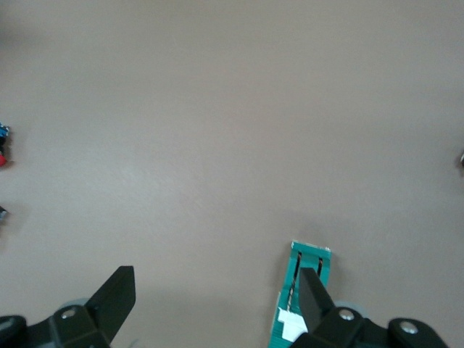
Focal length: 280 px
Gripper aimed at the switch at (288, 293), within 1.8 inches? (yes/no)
No.

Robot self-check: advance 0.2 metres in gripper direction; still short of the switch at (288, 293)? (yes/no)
No.

